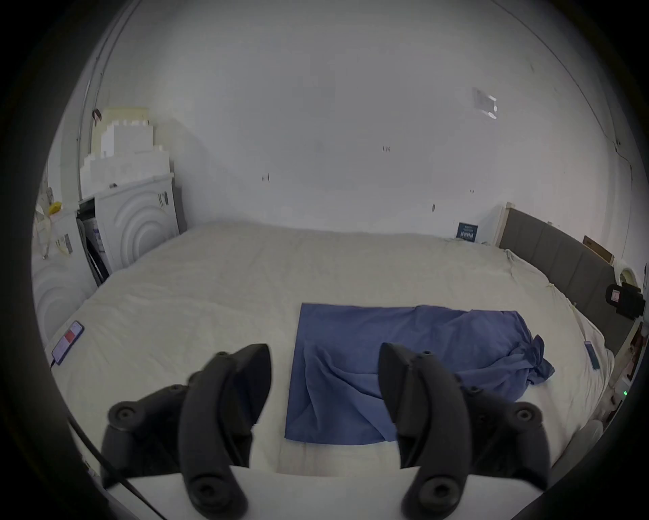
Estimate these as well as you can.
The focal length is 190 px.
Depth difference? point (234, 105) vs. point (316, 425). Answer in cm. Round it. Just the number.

54

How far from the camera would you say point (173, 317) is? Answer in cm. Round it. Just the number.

36

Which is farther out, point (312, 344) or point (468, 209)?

point (468, 209)

